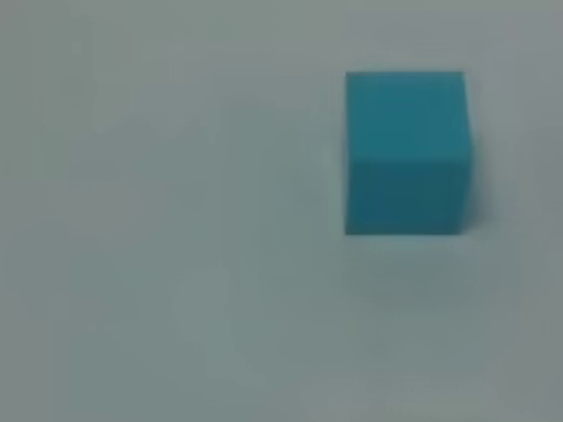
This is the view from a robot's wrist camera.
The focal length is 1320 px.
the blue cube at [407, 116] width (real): 40 mm
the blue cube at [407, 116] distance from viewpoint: 434 mm
